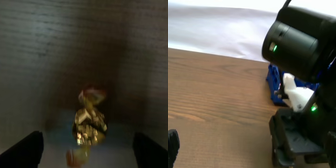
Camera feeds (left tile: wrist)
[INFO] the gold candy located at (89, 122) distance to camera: 3 in
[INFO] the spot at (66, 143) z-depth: 4 in
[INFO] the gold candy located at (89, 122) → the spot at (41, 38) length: 2 in
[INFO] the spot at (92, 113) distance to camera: 4 in
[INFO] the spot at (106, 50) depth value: 3 in
